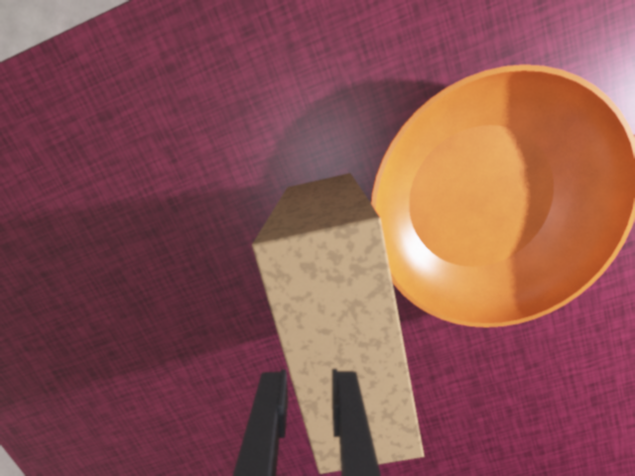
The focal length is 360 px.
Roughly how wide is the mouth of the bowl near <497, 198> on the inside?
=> Approximately 171 mm.
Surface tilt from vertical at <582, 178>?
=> Approximately 56 degrees.
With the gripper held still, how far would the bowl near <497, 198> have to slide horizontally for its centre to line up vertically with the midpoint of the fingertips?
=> Approximately 128 mm.
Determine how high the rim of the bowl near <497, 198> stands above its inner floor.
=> Approximately 36 mm.
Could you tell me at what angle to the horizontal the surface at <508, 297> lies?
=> Approximately 48 degrees.
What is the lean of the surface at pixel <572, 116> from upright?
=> Approximately 45 degrees.
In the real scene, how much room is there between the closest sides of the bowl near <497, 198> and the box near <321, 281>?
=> Approximately 4 mm.
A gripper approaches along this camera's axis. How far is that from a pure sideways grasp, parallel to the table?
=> Approximately 73 degrees.
